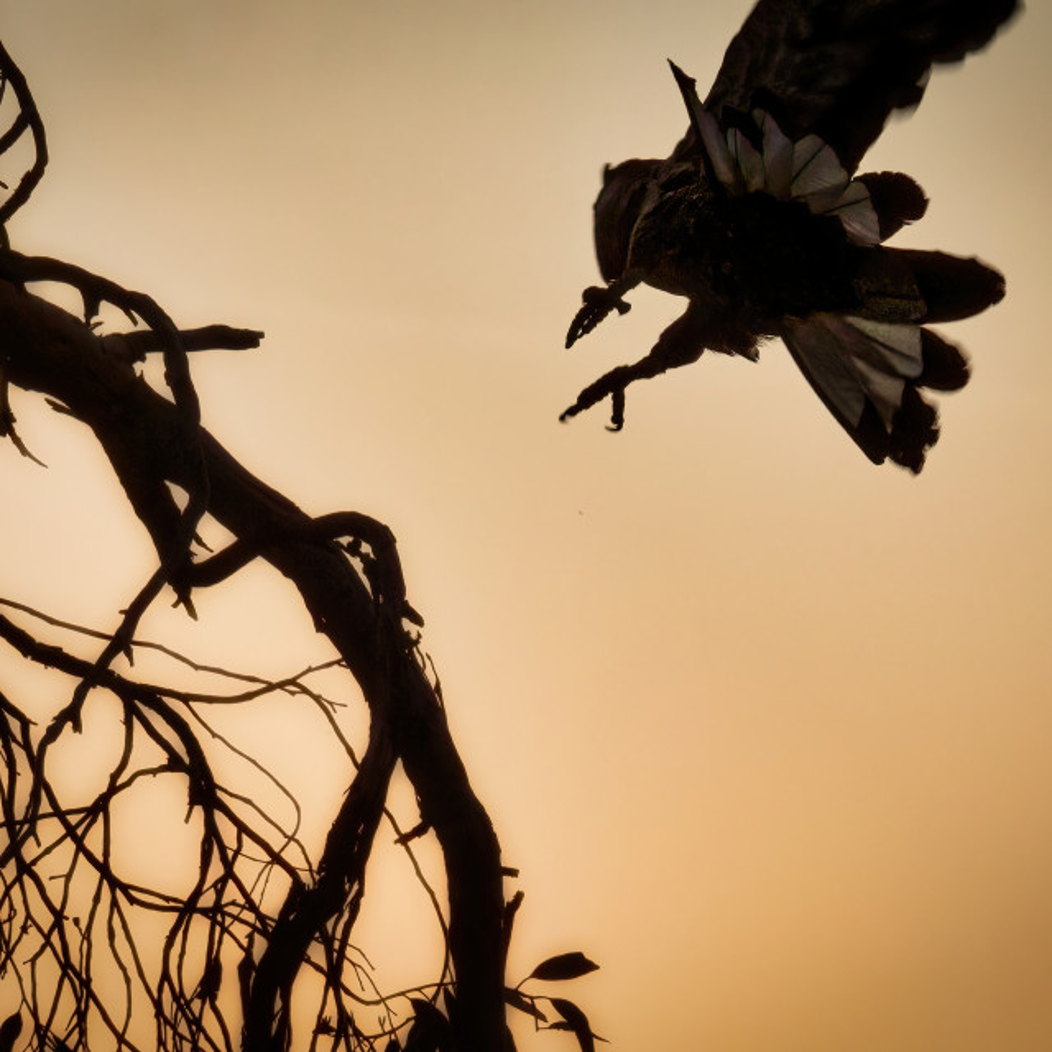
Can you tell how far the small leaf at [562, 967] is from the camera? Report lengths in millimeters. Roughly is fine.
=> 1148
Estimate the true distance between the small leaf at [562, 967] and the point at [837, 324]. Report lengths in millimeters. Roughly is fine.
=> 553
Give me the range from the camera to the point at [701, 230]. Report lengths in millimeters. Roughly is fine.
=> 1141
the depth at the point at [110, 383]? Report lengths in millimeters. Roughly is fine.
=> 1010
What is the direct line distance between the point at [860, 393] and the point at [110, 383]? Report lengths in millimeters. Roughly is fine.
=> 561
